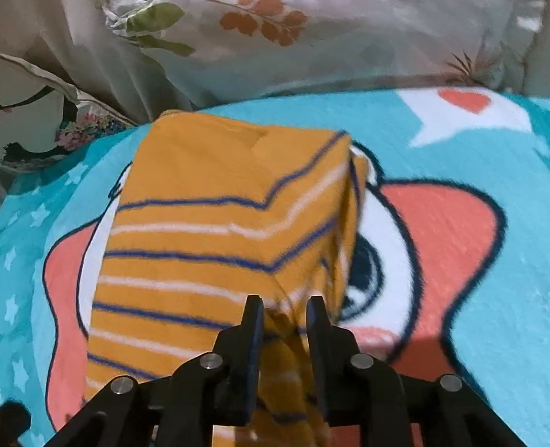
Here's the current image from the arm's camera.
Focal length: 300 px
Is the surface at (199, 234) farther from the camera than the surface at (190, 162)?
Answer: Nope.
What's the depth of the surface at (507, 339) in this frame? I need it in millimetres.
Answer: About 154mm.
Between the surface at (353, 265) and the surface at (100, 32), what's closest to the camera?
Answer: The surface at (353, 265).
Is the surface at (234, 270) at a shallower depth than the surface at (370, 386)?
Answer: Nope.
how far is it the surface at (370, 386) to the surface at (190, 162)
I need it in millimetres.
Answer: About 228mm.
